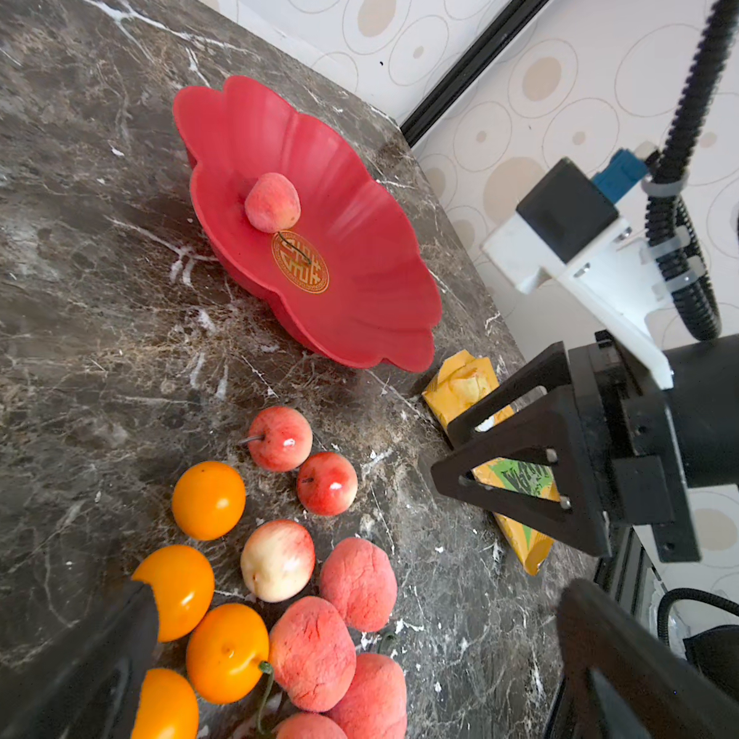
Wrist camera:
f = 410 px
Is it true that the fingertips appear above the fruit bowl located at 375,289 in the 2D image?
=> no
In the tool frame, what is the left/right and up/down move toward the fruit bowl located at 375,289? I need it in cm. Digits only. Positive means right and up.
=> 2.1, -2.9
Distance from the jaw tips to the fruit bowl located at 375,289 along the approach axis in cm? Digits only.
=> 32.8
